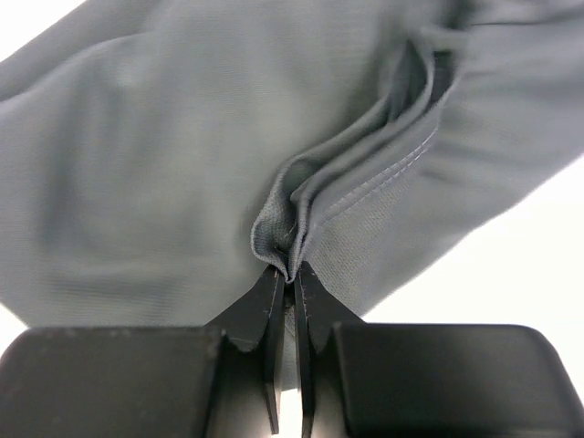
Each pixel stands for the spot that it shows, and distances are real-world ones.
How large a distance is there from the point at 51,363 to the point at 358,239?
5.15 inches

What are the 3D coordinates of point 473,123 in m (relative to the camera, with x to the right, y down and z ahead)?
(0.076, -0.039, 0.148)

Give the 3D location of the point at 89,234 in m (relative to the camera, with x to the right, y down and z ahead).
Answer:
(-0.073, 0.006, 0.131)

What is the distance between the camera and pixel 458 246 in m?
0.20

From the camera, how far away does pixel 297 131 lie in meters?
0.14

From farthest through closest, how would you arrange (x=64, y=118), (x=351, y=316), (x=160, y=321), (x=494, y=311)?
(x=494, y=311) → (x=160, y=321) → (x=64, y=118) → (x=351, y=316)

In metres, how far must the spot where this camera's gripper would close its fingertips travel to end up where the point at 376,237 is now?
0.04

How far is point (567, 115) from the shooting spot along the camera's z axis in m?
0.15

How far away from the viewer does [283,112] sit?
0.13 meters

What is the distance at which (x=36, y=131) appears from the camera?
0.392ft

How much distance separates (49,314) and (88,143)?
0.07m

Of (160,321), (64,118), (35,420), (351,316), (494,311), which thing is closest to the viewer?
(35,420)

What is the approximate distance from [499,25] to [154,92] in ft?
0.44

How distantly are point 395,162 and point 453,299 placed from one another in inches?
4.46

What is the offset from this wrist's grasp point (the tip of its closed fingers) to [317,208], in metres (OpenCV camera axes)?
(0.011, -0.024, -0.009)

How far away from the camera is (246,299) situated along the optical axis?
0.10 m

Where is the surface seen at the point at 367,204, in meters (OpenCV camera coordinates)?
(0.032, -0.005, 0.148)

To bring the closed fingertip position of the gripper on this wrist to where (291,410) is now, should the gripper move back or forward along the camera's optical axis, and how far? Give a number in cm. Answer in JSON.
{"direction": "forward", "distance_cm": 3.8}

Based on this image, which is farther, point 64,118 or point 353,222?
point 353,222

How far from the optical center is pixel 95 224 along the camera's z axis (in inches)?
5.14

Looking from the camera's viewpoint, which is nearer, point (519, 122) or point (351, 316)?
point (351, 316)

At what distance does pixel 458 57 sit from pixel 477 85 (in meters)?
0.01

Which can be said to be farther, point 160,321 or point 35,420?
point 160,321

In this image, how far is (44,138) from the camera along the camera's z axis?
12.1 centimetres

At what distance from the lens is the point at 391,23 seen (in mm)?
133

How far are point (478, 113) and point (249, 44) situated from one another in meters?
0.10

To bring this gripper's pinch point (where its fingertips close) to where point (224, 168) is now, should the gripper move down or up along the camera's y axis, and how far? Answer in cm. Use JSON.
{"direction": "up", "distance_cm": 3.9}
